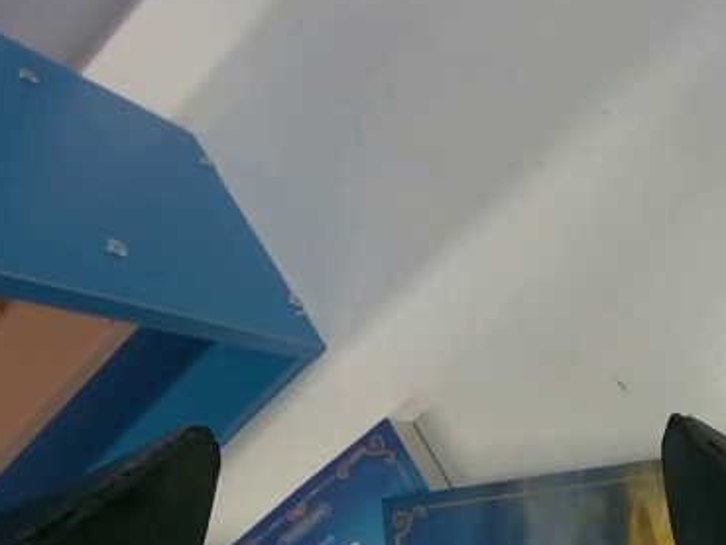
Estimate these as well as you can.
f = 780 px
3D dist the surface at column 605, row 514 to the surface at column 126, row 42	19.7 inches
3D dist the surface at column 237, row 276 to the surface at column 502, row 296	5.7 inches
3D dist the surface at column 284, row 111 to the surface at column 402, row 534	11.3 inches
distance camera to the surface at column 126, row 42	24.7 inches
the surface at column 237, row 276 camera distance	17.2 inches
